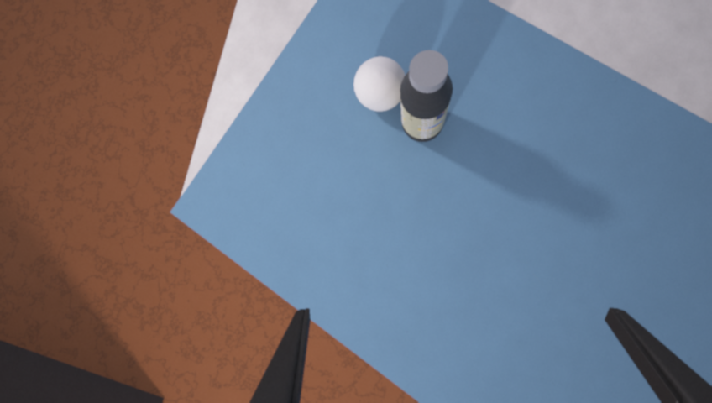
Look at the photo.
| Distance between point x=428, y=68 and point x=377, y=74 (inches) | 4.1 |
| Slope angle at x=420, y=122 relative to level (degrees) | 90 |
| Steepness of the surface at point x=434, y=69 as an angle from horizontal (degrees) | 0 |
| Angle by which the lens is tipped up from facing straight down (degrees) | 9 |
